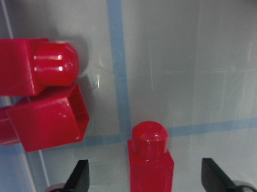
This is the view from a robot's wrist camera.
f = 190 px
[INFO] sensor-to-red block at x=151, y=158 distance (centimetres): 13.2
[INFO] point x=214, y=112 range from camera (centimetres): 16.5
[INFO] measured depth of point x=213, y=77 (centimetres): 15.4
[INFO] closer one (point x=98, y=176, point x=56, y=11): point x=56, y=11
